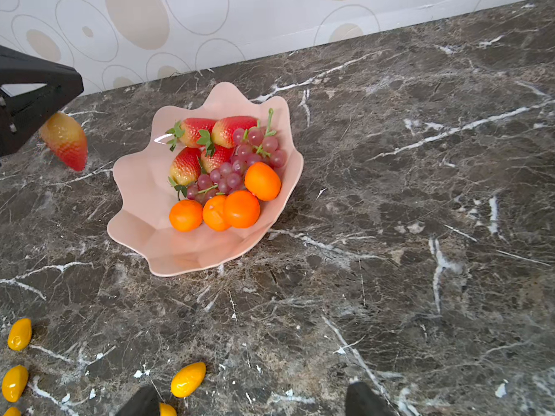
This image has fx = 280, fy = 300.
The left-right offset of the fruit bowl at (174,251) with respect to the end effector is 9 cm to the left.
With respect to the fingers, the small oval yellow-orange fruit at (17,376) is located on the left.
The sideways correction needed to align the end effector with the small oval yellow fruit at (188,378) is 6 cm to the left.
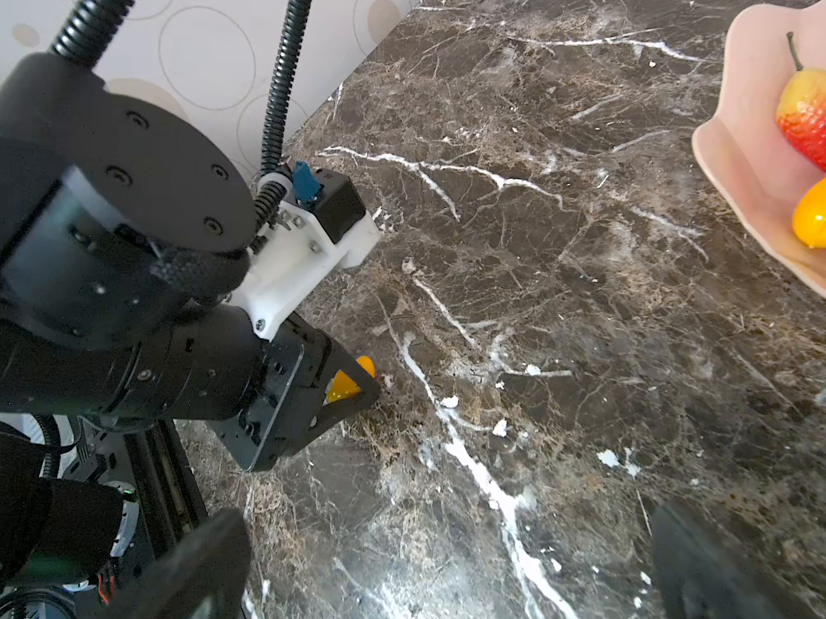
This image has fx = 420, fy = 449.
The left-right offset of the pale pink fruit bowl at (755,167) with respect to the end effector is 17 cm to the right.
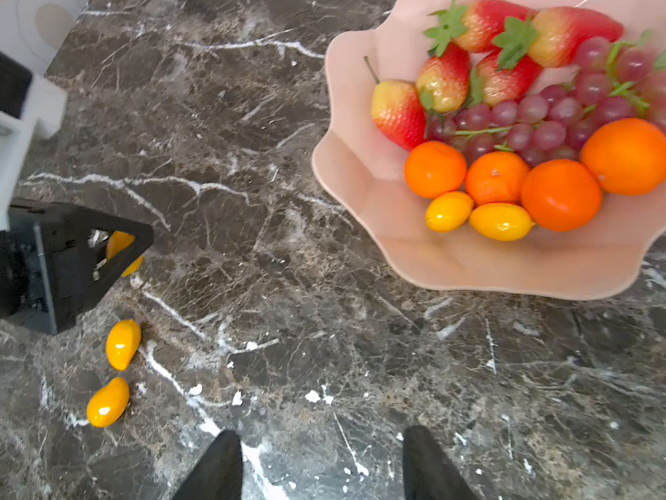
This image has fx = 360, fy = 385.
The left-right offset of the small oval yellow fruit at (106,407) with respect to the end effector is 18 cm to the left.
